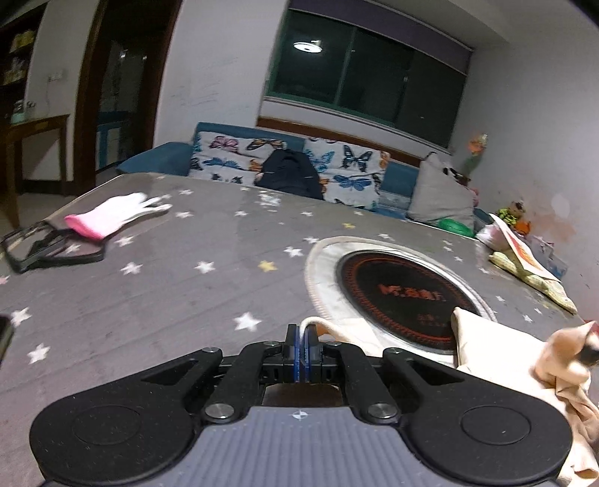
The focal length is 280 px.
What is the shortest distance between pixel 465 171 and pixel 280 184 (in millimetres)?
2079

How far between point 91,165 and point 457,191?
3324 millimetres

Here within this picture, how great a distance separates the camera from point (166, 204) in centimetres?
44.5

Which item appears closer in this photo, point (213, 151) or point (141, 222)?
point (141, 222)

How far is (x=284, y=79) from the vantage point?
7.528 feet

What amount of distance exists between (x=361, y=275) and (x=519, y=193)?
2.23 meters

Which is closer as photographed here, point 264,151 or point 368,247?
point 368,247

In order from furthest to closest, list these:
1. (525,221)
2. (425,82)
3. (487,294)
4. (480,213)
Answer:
(425,82) → (480,213) → (525,221) → (487,294)

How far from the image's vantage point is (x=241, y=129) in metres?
1.75

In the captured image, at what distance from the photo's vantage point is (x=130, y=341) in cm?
19.3

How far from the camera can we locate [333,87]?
2.36 meters

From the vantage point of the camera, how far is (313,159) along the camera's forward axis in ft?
5.91

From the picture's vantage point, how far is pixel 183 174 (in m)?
1.52

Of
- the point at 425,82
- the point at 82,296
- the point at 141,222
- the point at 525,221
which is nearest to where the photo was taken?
the point at 82,296

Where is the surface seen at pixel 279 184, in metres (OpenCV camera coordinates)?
(-0.124, -0.452, 1.542)

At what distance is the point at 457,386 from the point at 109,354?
0.23 m

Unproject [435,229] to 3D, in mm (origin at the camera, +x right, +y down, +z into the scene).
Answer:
(370, -93, 701)

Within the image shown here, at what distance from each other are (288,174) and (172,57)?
1.36m

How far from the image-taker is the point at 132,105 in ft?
9.23

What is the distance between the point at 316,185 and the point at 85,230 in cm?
144.8

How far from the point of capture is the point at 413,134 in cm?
262.8

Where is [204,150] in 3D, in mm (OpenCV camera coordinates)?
(-646, -755, 1667)

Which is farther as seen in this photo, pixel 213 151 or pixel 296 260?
pixel 213 151
